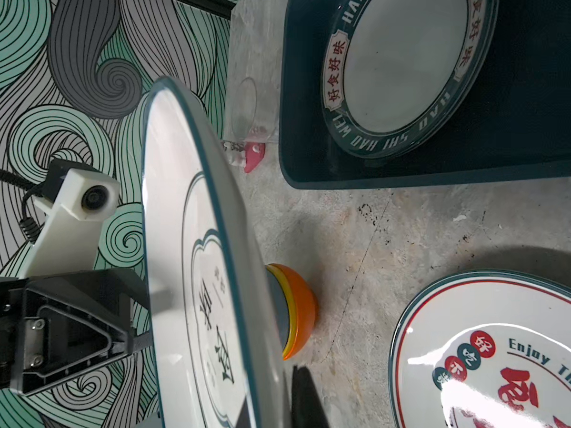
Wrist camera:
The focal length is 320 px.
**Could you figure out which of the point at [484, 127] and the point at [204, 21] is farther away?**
The point at [204, 21]

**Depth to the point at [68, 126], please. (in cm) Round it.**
65 cm

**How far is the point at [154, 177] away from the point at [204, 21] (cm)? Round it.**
74 cm

